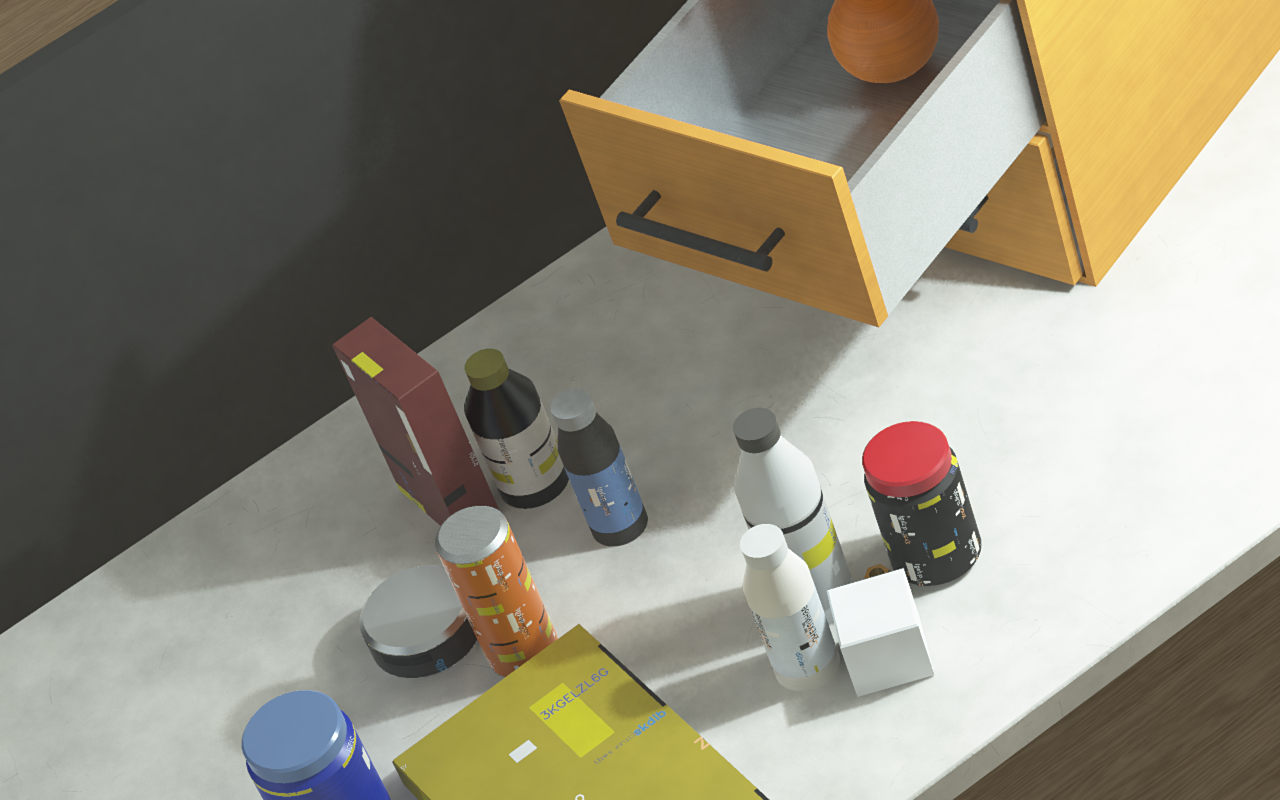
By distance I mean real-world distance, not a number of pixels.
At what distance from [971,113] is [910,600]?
34.4 centimetres

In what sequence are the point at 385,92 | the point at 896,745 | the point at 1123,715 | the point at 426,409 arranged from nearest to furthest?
the point at 896,745, the point at 426,409, the point at 385,92, the point at 1123,715

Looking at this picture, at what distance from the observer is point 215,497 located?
274.1cm

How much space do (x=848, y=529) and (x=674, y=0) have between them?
585 millimetres

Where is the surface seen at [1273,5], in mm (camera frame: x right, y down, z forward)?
(492, -306, 2742)

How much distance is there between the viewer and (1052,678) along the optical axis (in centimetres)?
239.0

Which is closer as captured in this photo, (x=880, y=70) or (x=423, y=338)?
(x=880, y=70)

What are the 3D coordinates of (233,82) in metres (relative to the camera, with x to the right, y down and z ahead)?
(-0.312, -0.244, 2.715)

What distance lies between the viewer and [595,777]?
2402mm

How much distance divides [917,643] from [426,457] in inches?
15.78

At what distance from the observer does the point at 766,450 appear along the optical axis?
7.788ft

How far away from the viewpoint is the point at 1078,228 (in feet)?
8.537

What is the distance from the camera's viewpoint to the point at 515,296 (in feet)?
9.221

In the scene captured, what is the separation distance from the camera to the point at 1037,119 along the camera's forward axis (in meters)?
2.532

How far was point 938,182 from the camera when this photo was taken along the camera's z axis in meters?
2.450

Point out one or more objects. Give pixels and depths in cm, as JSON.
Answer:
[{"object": "jar", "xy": [921, 503], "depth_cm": 241.2}, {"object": "bottle", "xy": [787, 611], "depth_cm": 238.4}]

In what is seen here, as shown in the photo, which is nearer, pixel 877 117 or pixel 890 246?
pixel 890 246

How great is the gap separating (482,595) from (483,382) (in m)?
0.185
